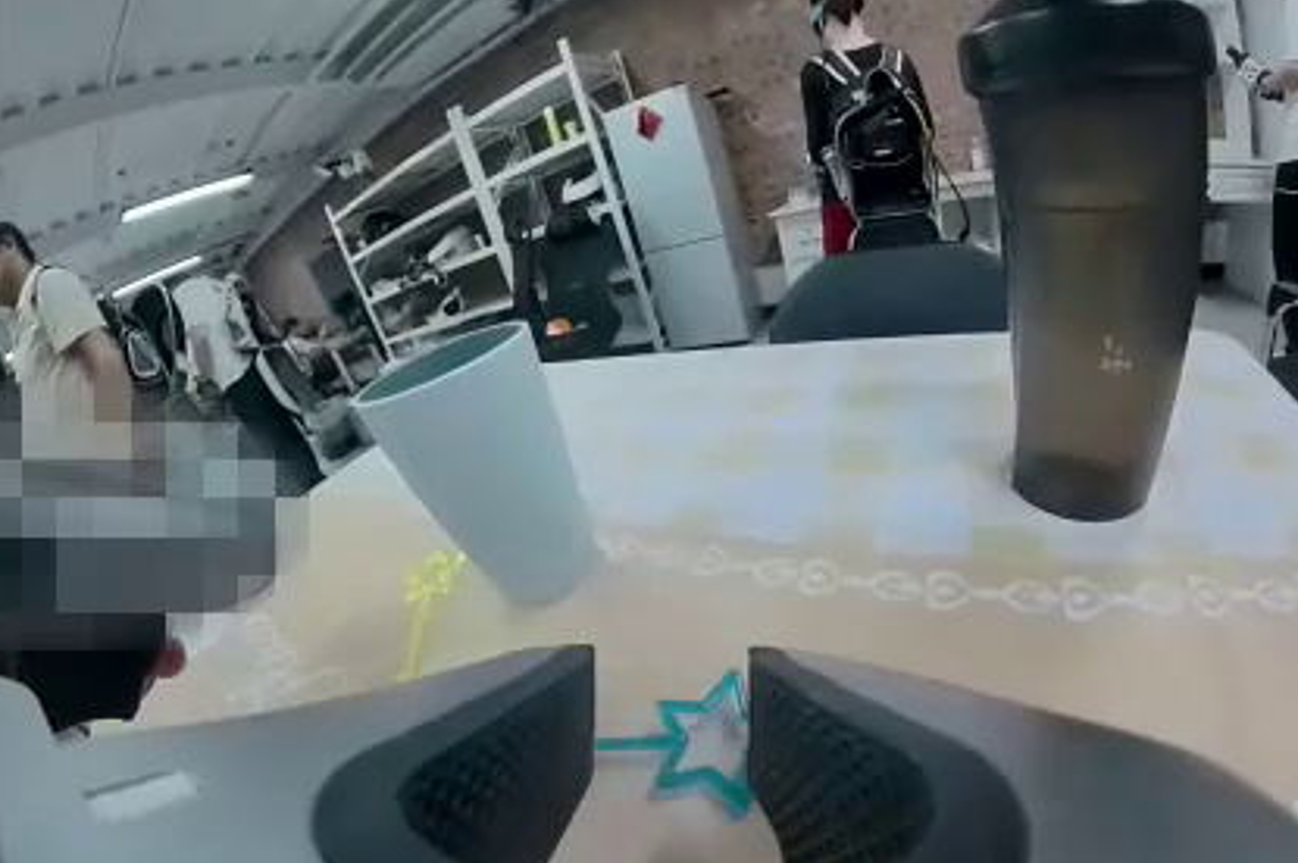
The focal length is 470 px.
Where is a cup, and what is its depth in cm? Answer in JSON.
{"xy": [467, 426], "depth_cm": 16.6}
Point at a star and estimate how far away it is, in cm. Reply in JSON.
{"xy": [677, 714], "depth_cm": 15.5}
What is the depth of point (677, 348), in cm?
299.6
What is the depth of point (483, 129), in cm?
279.5
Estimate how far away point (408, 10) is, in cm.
212.4
